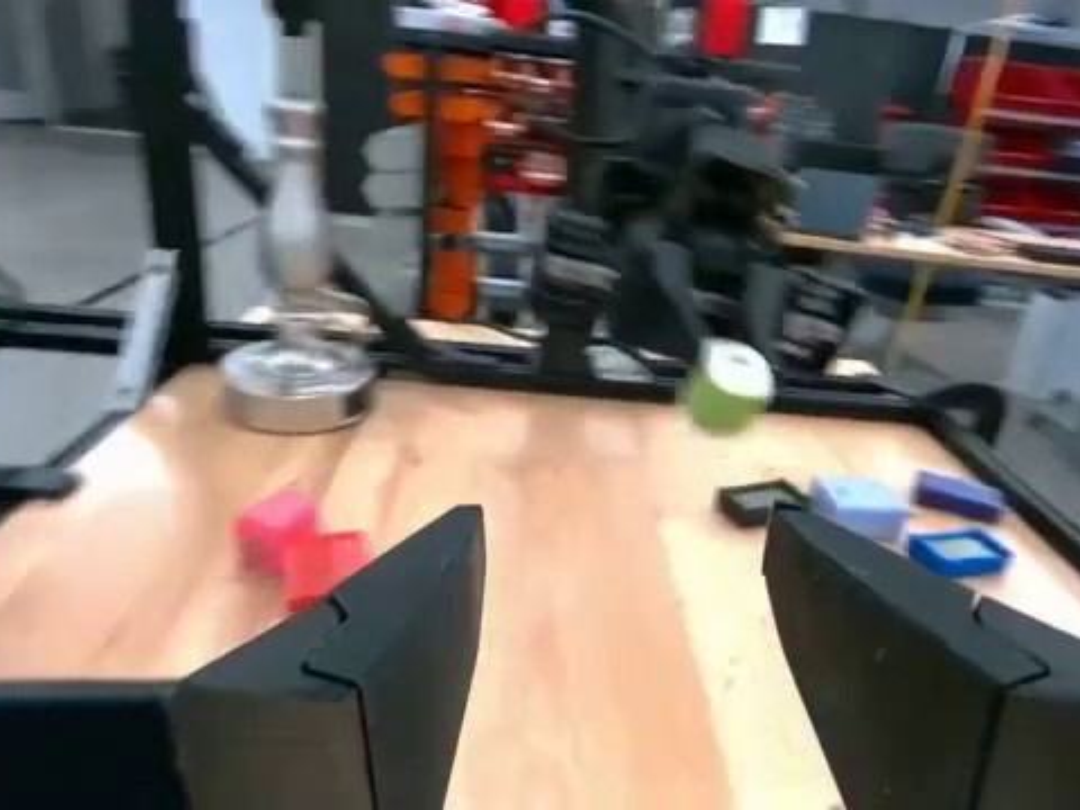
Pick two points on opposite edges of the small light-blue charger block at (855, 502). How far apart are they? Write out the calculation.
Real size ≈ 6.7 cm
Opposite edges: (812, 485), (906, 522)
Size in the image = √((906 - 812)² + (522 - 485)²) = 101 px
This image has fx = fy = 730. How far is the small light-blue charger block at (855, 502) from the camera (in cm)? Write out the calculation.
Distance = focal length · real size / size in the image = 730 · 6.7 / 101 = 48.4 cm
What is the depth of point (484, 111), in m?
2.269
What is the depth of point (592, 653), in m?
0.383
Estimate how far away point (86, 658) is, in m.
0.346
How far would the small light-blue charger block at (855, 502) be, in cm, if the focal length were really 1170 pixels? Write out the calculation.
Distance = focal length · real size / size in the image = 1170 · 6.7 / 101 = 77.6 cm
